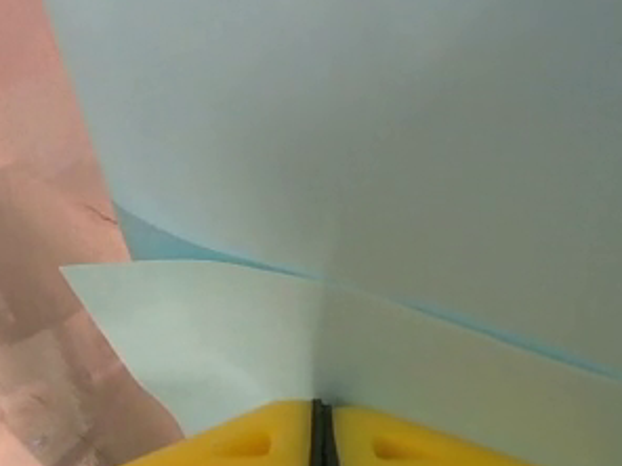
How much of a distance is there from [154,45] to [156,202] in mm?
22

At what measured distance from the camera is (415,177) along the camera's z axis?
70 mm

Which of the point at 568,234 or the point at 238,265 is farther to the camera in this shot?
the point at 238,265

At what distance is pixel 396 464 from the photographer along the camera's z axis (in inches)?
2.95

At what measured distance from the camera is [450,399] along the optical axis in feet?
0.266

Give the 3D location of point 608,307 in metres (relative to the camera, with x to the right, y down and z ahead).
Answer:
(0.022, 0.006, 0.063)

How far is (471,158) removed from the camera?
0.214ft

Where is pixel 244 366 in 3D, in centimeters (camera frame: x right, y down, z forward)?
(-0.8, 1.6, 10.4)

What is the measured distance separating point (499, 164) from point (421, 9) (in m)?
0.013

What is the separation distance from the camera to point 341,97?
0.236ft

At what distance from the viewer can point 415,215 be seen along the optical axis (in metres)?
0.073

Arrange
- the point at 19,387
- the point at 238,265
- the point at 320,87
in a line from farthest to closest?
the point at 19,387 → the point at 238,265 → the point at 320,87

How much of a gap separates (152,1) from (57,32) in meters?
0.021

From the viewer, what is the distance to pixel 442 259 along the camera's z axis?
0.073 m

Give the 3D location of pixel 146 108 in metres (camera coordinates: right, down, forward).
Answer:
(-0.019, -0.014, 0.094)

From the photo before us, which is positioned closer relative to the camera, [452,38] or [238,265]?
[452,38]

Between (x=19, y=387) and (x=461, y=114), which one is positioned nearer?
(x=461, y=114)

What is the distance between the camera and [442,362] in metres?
0.079

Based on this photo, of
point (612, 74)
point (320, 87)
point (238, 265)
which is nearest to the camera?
point (612, 74)

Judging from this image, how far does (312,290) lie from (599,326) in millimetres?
33

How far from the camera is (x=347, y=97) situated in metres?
0.071

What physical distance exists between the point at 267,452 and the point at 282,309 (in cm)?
1.8
